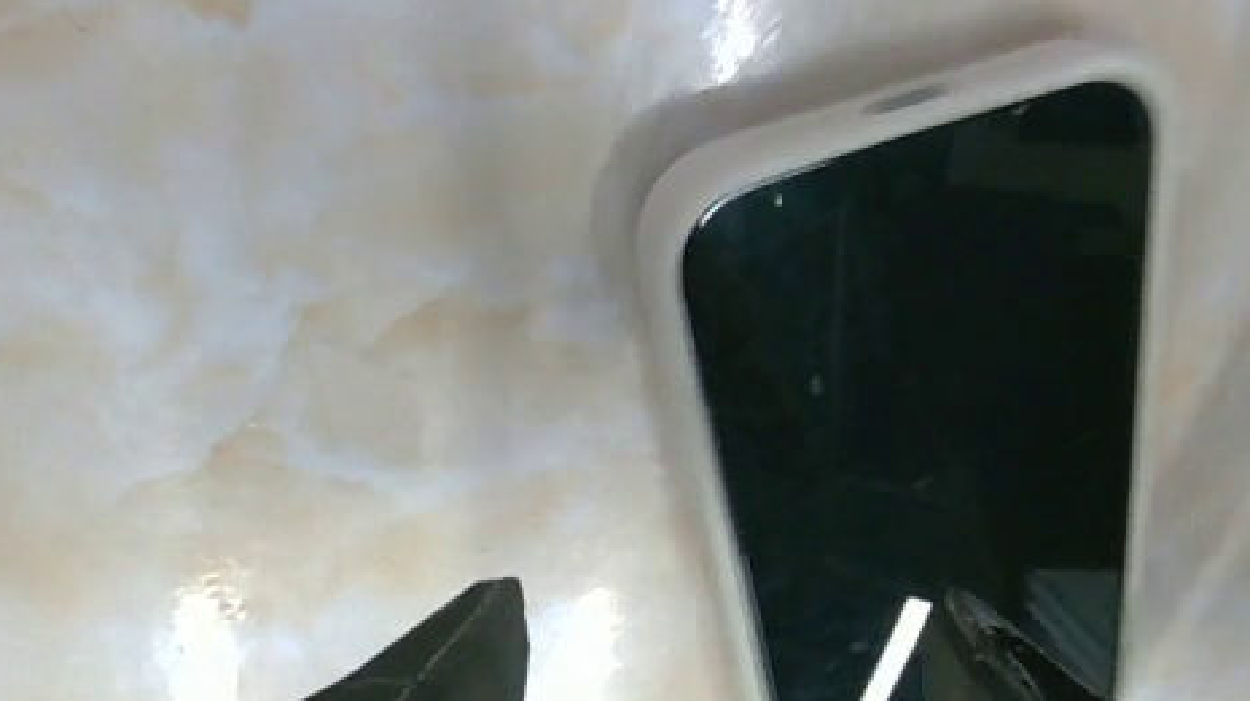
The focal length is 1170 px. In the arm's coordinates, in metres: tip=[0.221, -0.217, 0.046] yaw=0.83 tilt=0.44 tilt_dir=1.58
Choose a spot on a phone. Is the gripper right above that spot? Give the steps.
Phone: at (899, 243)
Where the gripper would land: (638, 474)
Gap right in the picture ≈ 0.033 m
Gap up in the picture ≈ 0.040 m
Picture right, in the arm's axes = (cos(yaw), sin(yaw)) = (cos(0.83), sin(0.83)) = (0.675, 0.738)
Picture up, in the arm's axes = (-sin(yaw), cos(yaw)) = (-0.738, 0.675)
Move = gap right × picture right + gap up × picture up = 0.033 × (0.675, 0.738) + 0.040 × (-0.738, 0.675) = (-0.007, 0.051) m
Target = tip + move = (0.221, -0.217) + (-0.007, 0.051) = (0.214, -0.166) m
Distance to move = √((-0.007)² + 0.051²) = 0.051 m
Lined up (within 0.02 m)? 0.051 ≥ 0.02, so no
